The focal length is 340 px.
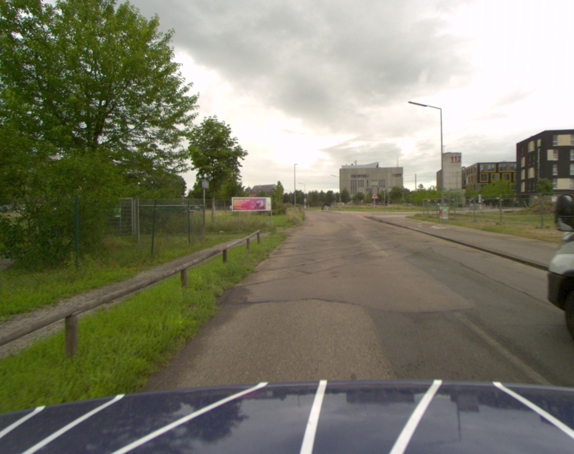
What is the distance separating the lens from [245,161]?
21926 millimetres

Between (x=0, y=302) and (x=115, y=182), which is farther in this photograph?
(x=115, y=182)

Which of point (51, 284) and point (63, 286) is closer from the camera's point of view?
point (63, 286)

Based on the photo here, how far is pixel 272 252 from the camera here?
1207 centimetres

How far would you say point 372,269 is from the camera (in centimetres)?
855

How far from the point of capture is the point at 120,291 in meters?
7.61

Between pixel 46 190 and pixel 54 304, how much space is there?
12.1 ft

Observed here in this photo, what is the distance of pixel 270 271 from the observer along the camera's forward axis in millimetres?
9027

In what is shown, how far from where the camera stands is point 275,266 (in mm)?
9673

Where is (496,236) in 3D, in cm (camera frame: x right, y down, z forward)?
(957, 44, 1437)

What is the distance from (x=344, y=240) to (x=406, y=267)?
6.83 metres

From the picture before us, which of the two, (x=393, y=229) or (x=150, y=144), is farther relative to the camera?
(x=393, y=229)

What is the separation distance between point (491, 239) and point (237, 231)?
1345cm

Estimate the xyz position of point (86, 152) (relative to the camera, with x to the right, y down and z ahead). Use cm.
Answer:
(-616, -237, 1136)

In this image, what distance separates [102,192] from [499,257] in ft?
37.0

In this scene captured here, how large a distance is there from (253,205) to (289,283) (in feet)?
44.3

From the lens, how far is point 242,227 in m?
21.0

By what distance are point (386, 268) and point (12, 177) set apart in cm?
900

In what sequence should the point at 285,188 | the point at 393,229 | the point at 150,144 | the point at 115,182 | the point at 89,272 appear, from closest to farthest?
the point at 89,272, the point at 115,182, the point at 150,144, the point at 393,229, the point at 285,188

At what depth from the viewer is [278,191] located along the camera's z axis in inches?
2183

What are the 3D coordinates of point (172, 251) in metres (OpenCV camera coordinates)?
(-3.66, 0.78, 11.78)

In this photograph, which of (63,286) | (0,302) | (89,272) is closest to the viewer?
(0,302)

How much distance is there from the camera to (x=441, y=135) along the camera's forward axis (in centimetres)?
2294
